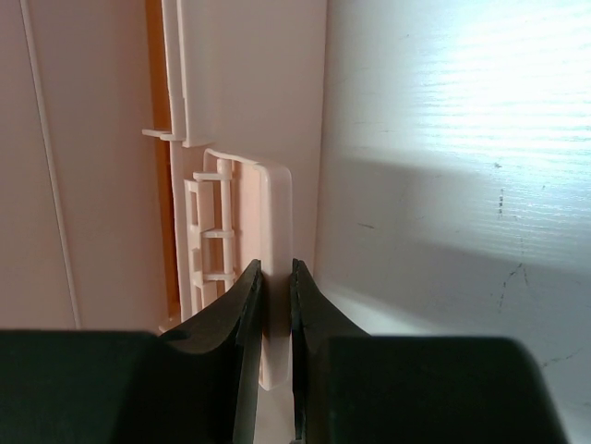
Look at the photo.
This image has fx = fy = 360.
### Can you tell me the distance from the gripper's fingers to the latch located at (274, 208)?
Distance is 3.4 cm.

